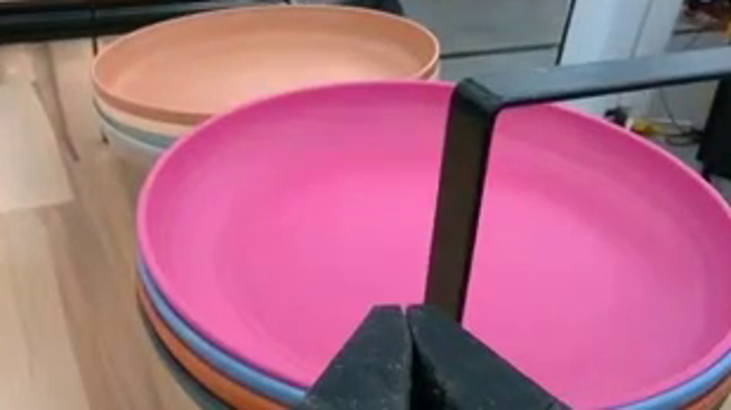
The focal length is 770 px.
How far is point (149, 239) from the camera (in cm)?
24.0
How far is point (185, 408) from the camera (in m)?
0.303
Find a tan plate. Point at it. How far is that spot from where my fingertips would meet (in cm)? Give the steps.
Where the fingertips would meet: pixel (413, 333), depth ≈ 10.9 cm
Tan plate: pixel (211, 60), depth ≈ 47.1 cm
Ahead = object depth − fingertip depth = 47.1 − 10.9 = 36.2 cm
Right of the fingertips ≈ -8.9 cm
Down from the fingertips ≈ -10.6 cm
Total distance = √(ahead² + right² + down²) = √(36.2² + (-8.9)² + (-10.6)²) = 38.8 cm
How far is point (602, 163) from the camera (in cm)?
29.3
